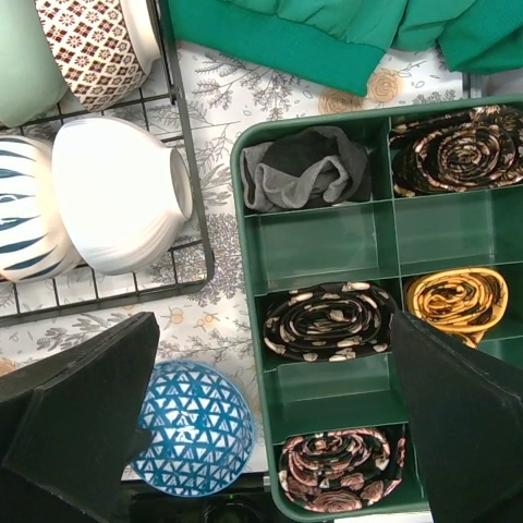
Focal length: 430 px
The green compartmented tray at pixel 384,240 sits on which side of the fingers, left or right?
right

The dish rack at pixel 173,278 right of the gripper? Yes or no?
no

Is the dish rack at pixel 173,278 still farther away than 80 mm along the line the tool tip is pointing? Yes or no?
yes

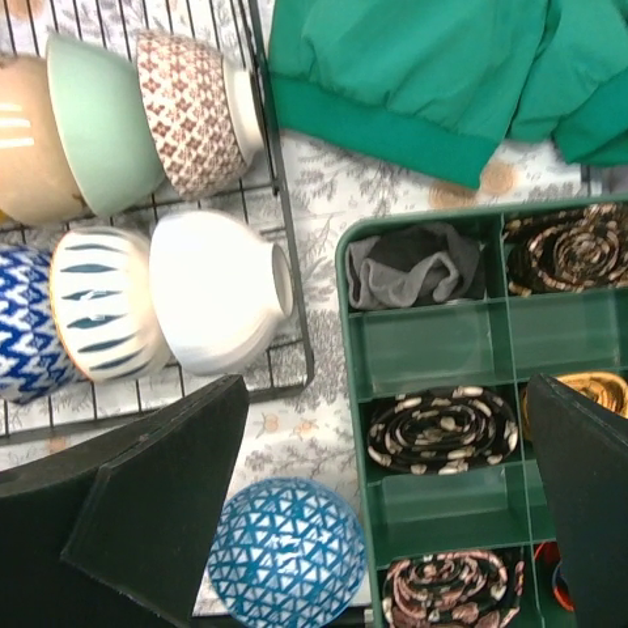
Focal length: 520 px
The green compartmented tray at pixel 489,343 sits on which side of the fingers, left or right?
right

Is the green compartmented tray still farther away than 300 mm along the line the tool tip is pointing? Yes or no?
no

